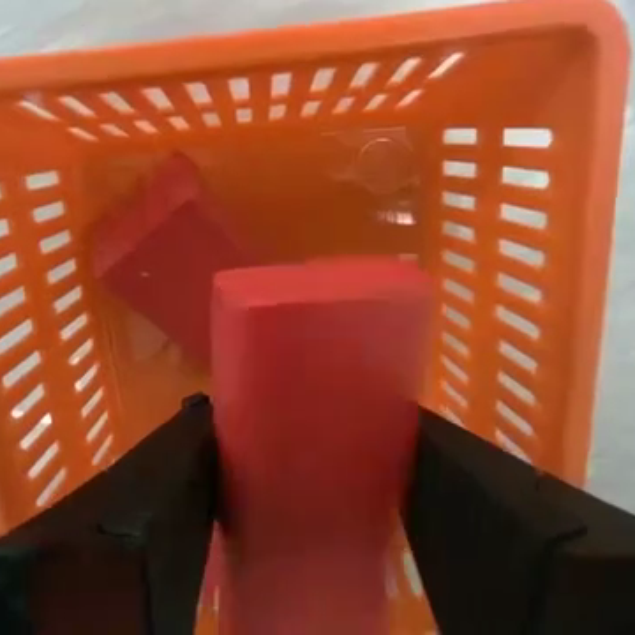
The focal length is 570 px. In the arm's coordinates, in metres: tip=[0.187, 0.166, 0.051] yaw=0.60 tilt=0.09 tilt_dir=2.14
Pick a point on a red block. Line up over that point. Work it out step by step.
Red block: at (320, 406)
Where the gripper would land: (306, 422)
Gap right in the picture ≈ -0.001 m
Gap up in the picture ≈ 0.015 m
Picture right, in the arm's axes = (cos(yaw), sin(yaw)) = (cos(0.60), sin(0.60)) = (0.825, 0.565)
Picture up, in the arm's axes = (-sin(yaw), cos(yaw)) = (-0.565, 0.825)
Move = gap right * picture right + gap up * picture up = -0.001 * (0.825, 0.565) + 0.015 * (-0.565, 0.825) = (-0.009, 0.012) m
New position = tip + move = (0.187, 0.166) + (-0.009, 0.012) = (0.178, 0.178) m
Distance to move = sqrt((-0.009)^2 + 0.012^2) = 0.015 m
Already lined up (within 0.02 m)? 0.015 < 0.02, so yes
